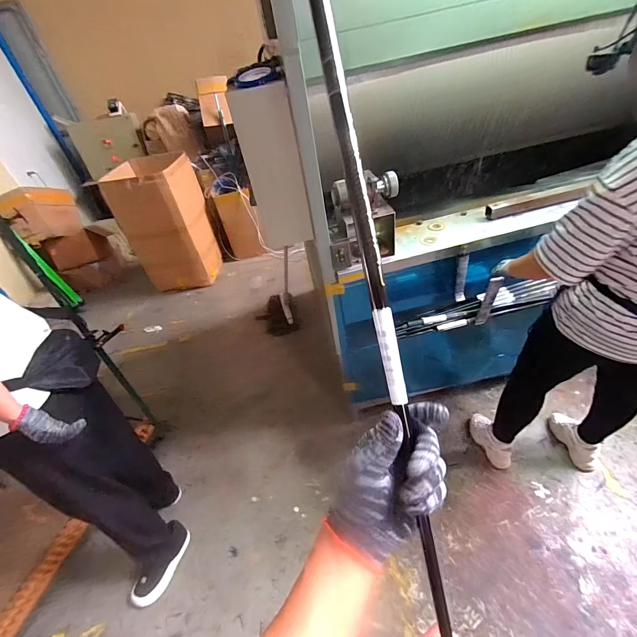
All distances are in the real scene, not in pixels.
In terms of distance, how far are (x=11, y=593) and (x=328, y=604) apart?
1.413 meters

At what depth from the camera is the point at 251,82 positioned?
80.6cm

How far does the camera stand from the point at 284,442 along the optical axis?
1.630 metres

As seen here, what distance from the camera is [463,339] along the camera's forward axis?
1.515 m

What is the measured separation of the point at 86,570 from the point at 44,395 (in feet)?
2.491

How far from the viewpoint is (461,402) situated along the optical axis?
156.0 centimetres

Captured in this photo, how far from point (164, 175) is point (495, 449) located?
2.319 meters

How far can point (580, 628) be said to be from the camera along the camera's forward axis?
0.971 metres

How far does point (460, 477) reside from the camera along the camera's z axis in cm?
135.5

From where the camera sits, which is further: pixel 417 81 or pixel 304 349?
pixel 304 349

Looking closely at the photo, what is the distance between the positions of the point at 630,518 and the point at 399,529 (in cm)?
138.7

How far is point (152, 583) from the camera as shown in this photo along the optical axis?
3.754ft

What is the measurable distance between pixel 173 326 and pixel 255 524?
1.397m

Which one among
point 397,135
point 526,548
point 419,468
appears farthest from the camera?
point 397,135

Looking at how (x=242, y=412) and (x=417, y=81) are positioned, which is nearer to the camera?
(x=417, y=81)

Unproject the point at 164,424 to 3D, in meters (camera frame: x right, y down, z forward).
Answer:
(-0.803, 0.550, 1.778)

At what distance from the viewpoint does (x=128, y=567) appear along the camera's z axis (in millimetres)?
1170

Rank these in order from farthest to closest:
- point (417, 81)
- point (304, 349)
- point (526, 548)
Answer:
point (304, 349) → point (417, 81) → point (526, 548)

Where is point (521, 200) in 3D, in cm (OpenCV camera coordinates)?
(66.4, -38.6, 111.8)

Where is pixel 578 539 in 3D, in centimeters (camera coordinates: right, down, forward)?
(86.9, 73.9, 113.9)

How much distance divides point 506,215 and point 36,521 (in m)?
1.959

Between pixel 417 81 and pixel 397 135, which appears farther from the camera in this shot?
pixel 397 135

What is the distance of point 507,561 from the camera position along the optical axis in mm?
1118
